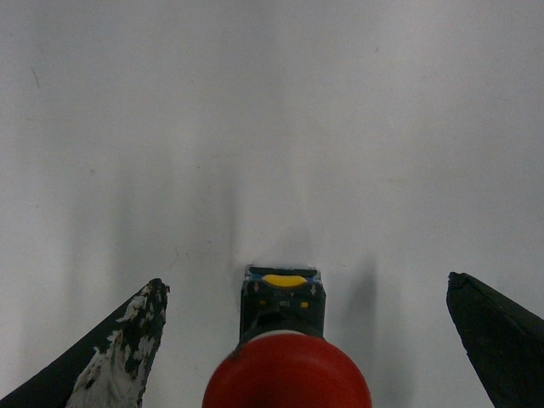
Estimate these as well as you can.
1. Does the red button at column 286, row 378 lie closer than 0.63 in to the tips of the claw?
no
